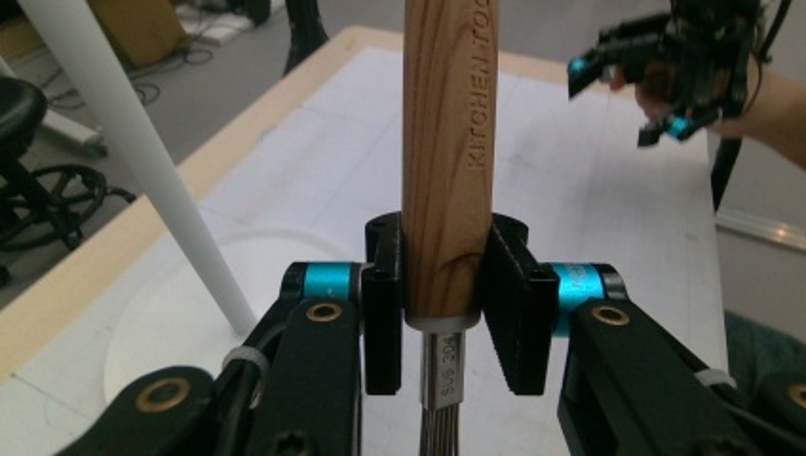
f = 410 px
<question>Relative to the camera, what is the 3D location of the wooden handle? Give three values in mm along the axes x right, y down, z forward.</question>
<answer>10, -42, 85</answer>
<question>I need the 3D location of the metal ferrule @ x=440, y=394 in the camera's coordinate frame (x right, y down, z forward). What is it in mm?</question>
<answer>8, 38, 95</answer>
